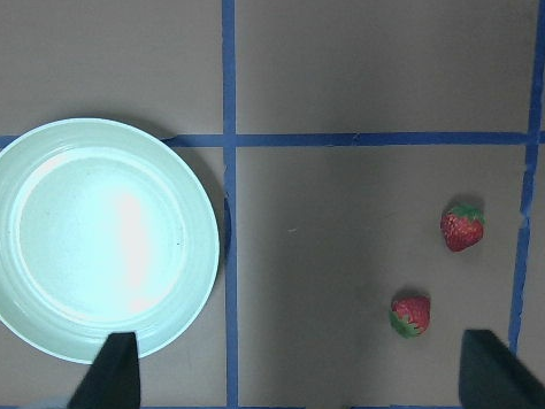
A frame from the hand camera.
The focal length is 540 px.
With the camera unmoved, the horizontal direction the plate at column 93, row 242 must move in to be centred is right.
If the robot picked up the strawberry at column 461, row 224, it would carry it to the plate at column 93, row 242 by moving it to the left in the frame.
